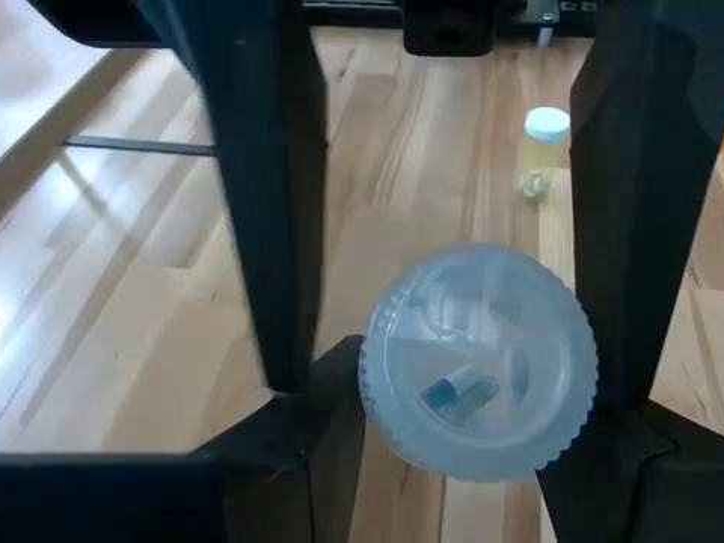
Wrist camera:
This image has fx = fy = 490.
Query: How far is the surface at column 169, row 178 from where the picture was taken?
Result: I'd say 388 mm.
Query: checking depth order, the surface at column 403, row 196 or the surface at column 127, row 121 nearer the camera?
Result: The surface at column 403, row 196 is closer to the camera.
Query: Could you check if the surface at column 575, row 70 is closer to the camera than 770 mm? (yes/no)
Result: yes
Query: Relative to the camera, is the surface at column 391, row 403 farther off than the surface at column 242, row 335? (yes/no)
Result: no
Query: Say the depth of the surface at column 540, row 227.
Result: It's roughly 320 mm from the lens.
Query: How much is the distance from the surface at column 391, row 403 to the surface at column 540, row 227?
Result: About 275 mm.
Query: Could you work out the distance between the surface at column 169, row 178 and the surface at column 127, row 121?
Result: That's roughly 98 mm.
